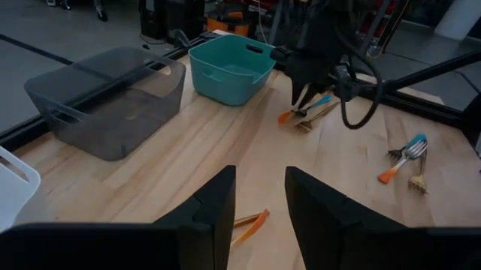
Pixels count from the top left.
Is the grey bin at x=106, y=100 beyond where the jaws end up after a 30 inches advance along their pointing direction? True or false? false
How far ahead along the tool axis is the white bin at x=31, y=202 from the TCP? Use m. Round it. Estimated 0.07 meters.
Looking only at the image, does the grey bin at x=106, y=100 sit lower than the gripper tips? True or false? False.
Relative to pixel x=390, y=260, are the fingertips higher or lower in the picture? In the picture, the fingertips appear higher than pixel x=390, y=260.
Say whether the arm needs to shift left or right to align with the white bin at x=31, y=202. The answer is left.
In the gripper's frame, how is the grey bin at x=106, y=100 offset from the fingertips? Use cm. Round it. Move the gripper 26 centimeters to the left, 3 centimeters down and 33 centimeters forward.
